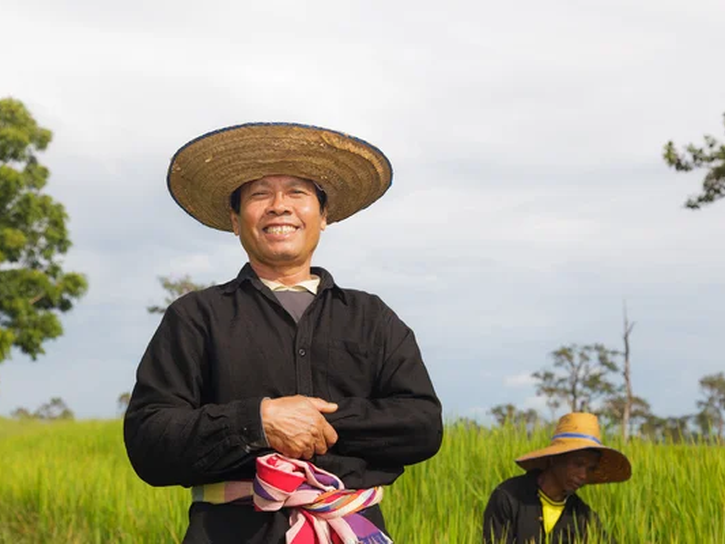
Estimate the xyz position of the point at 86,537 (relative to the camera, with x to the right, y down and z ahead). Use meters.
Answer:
(-2.43, 2.34, 7.38)

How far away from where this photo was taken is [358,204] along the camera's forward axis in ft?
11.1

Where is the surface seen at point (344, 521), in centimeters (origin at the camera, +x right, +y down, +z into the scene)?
(-5, 76, 254)

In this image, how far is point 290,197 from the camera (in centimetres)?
288

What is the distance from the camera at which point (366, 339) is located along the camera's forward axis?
2783 mm

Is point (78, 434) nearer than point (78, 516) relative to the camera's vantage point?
No

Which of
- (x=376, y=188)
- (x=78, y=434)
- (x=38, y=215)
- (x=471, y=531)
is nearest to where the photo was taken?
(x=376, y=188)

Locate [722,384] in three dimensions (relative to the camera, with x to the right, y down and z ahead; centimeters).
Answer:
(1315, 409, 3023)

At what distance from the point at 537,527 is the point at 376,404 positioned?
101 inches

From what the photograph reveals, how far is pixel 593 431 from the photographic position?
16.6ft

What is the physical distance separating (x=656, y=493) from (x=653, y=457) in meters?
1.06

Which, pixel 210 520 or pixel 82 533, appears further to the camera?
pixel 82 533

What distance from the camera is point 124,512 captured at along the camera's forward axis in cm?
728

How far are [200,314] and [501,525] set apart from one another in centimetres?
271

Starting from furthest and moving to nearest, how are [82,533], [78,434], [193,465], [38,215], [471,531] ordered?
[38,215] > [78,434] > [82,533] > [471,531] > [193,465]

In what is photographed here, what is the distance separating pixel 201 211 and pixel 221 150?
0.43m

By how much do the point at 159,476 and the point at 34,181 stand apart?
22472mm

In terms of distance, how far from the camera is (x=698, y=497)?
5.18 m

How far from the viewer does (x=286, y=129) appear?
292 centimetres

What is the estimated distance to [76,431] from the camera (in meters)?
19.0

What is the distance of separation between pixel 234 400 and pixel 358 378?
16.1 inches

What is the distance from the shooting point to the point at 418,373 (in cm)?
281

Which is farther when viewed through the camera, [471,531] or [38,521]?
[38,521]
